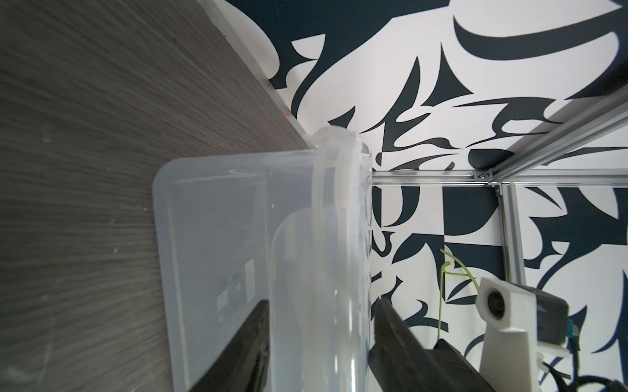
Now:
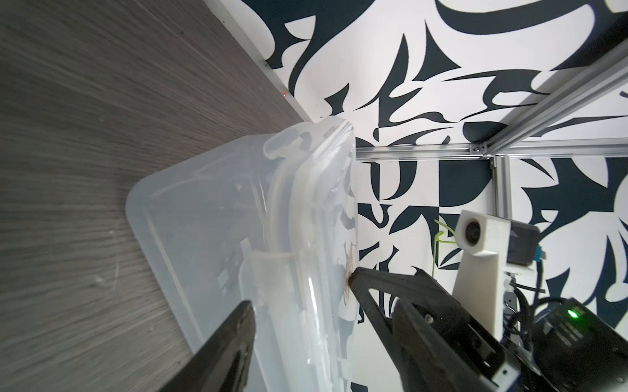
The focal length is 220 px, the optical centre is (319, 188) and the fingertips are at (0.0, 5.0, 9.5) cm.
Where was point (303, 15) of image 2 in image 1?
[312, 34]
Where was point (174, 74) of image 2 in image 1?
[160, 87]
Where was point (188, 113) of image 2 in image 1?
[174, 133]
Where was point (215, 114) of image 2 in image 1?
[209, 135]
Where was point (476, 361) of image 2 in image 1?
out of view
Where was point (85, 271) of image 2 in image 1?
out of view
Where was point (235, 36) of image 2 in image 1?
[238, 52]
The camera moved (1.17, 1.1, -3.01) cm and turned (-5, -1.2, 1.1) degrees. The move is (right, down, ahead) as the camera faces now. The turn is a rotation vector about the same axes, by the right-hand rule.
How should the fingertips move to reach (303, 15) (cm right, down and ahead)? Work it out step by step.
Match in image 1: (312, 34)
Lens distortion: small, but non-square pixels can throw off triangulation
Estimated depth ≈ 23.9 cm
Right of the camera ≈ -1.8 cm
Down from the camera ≈ -17.7 cm
Offset = (right, down, depth) - fingertips = (-1.8, -17.7, 23.9) - (0.0, 5.0, 9.5) = (-1.8, -22.7, 14.4) cm
Between the fingers? no
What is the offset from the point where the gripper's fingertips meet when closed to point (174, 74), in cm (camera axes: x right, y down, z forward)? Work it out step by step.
Match in image 1: (160, 87)
Lens distortion: small
Corrected for the turn = (160, 87) rotated by (5, 1.2, -1.1) degrees = (158, 68)
Parallax in x = 158 - 174 = -16 px
Pixels from centre = 158 - 319 = -161 px
Depth = (focal length × move right - pixels from centre × move ahead) / parallax = (220 × 1.17 - (-161) × (-3.01)) / (-16) = (257.4 - 484.61) / (-16) = -227.21 / (-16) = 14.2 cm
Right of the camera ≈ -9.4 cm
Down from the camera ≈ -6.9 cm
Offset = (right, down, depth) - fingertips = (-9.4, -6.9, 14.2) - (0.0, 5.0, 9.5) = (-9.4, -11.9, 4.7) cm
Between the fingers? no
